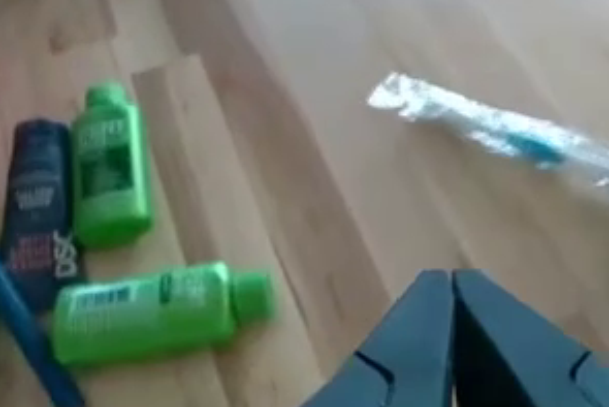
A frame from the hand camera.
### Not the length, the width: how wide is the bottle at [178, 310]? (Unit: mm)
Approx. 36 millimetres

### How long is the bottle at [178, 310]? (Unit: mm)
Approx. 99 millimetres

